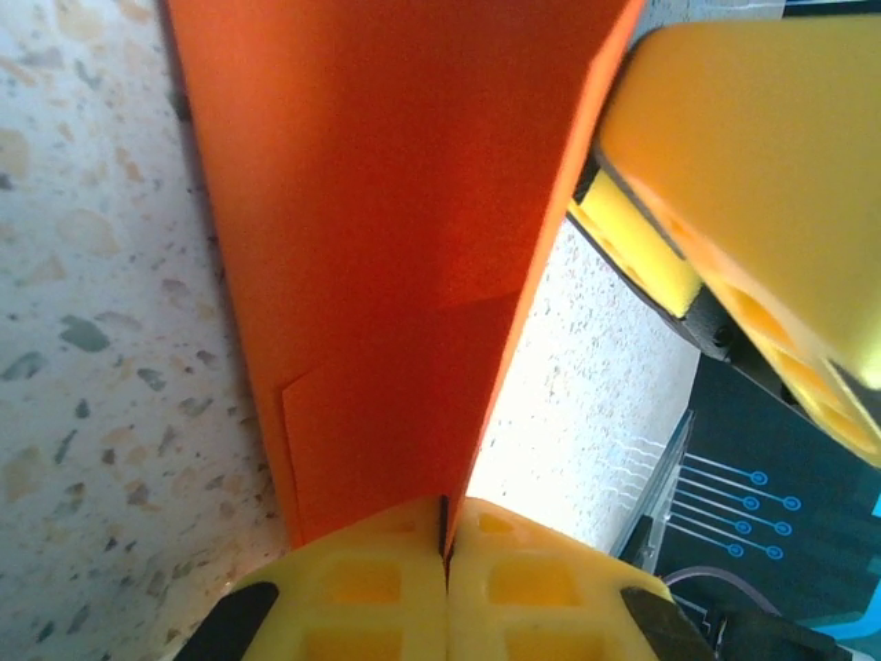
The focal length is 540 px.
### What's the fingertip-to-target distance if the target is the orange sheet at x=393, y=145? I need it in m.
0.064 m

